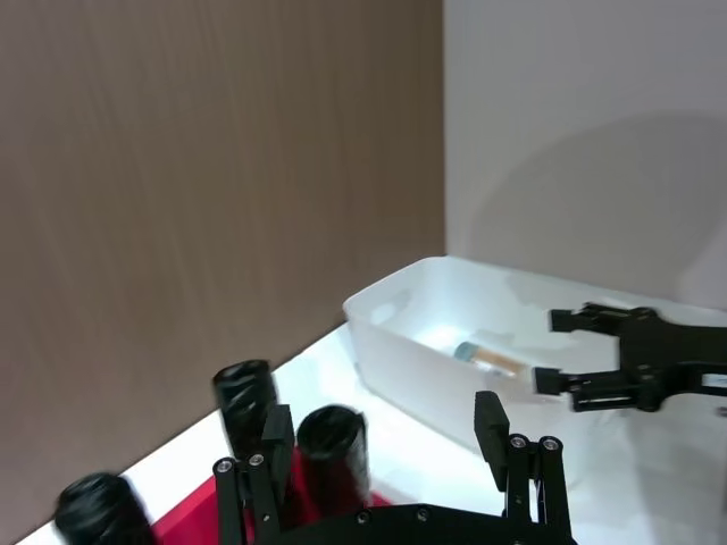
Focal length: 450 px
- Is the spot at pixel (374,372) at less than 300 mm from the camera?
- No
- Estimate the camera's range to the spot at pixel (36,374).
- Roughly 396 mm
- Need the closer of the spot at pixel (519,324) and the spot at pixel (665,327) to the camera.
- The spot at pixel (665,327)
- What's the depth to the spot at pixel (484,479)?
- Roughly 432 mm
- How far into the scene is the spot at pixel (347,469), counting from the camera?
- Roughly 274 mm
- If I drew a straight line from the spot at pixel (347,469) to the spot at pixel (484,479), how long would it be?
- Roughly 218 mm
